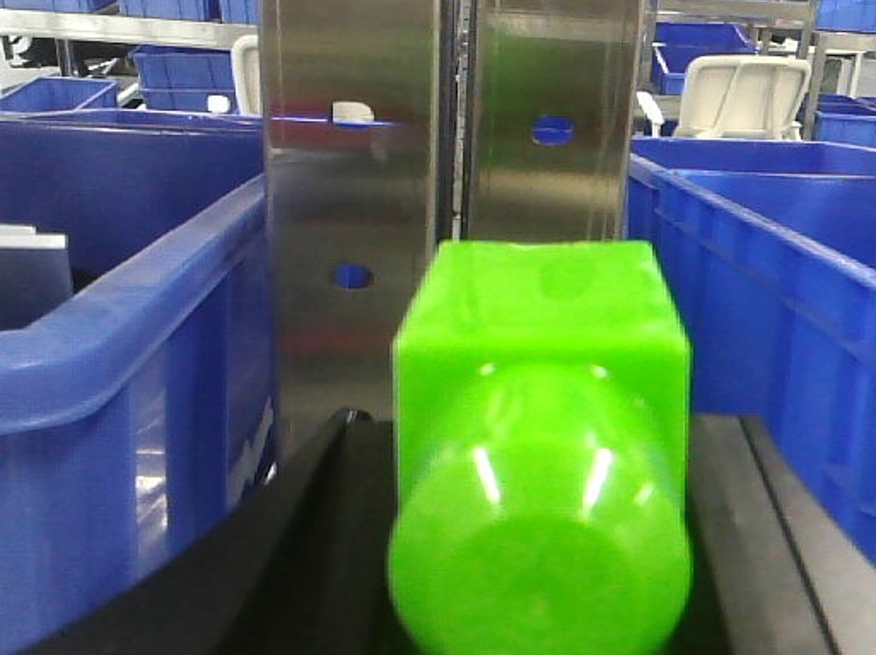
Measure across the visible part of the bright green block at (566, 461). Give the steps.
Physical size ≈ 3.1 cm
Edges: (398, 461), (683, 461)
Apparent size = 683 - 398 = 285 px
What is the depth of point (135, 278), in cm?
21.9
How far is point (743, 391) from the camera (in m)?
0.415
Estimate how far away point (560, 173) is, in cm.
24.6
